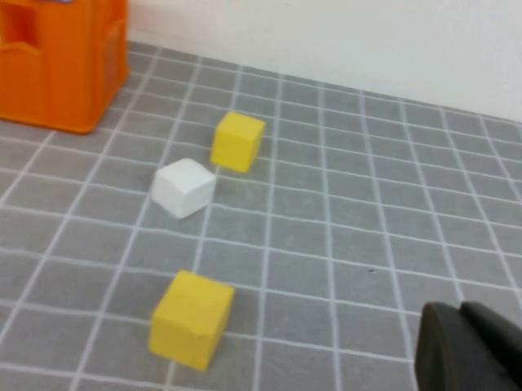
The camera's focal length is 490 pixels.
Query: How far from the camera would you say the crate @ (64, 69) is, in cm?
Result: About 40 centimetres
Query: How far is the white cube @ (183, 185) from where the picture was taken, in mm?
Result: About 364 millimetres
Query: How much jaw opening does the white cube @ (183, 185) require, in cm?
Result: About 4 centimetres
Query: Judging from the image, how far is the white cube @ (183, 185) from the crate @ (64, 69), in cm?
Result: About 14 centimetres
